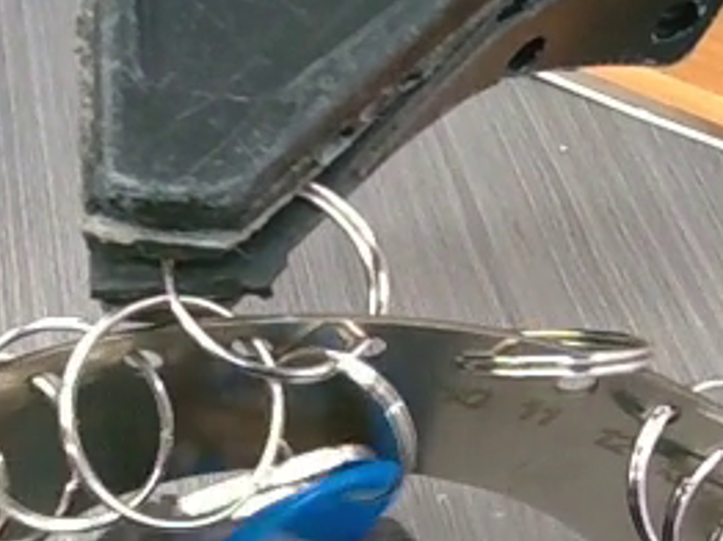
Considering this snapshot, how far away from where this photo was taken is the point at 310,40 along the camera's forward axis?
0.377ft

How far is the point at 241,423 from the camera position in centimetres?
11.9

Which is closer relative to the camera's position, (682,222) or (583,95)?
(682,222)

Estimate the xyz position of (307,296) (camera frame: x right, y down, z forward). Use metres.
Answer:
(-0.024, 0.012, 0.476)

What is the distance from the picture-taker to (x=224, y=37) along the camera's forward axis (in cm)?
11.1

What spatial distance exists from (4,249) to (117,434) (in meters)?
0.382

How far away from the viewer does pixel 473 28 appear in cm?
13.9

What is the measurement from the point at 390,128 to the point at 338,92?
0.018m

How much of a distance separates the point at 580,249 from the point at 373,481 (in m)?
0.404

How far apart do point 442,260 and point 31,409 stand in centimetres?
39.2

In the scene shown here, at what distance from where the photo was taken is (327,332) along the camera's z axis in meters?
0.117

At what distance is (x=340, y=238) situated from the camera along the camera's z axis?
0.499 metres

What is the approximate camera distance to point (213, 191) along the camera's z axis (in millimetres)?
101

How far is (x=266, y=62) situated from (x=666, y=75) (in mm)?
501

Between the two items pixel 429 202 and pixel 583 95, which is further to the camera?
pixel 583 95

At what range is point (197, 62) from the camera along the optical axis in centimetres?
10.9

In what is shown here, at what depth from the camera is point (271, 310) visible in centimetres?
46.9

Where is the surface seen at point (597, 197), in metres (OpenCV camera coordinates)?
(0.112, -0.034, 0.534)

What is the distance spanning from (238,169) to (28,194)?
0.417 m

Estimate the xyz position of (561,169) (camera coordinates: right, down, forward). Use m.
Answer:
(0.096, -0.047, 0.543)
